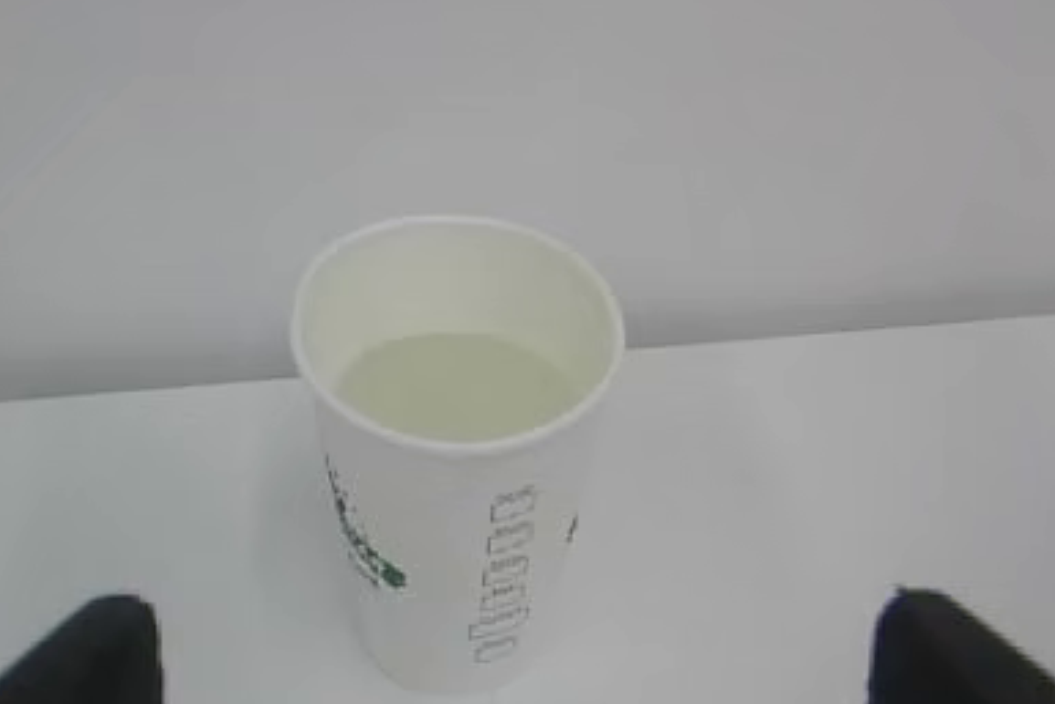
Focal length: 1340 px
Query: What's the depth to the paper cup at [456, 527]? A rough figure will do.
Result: Approximately 32 centimetres.
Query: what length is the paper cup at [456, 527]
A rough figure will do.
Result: Approximately 13 centimetres.
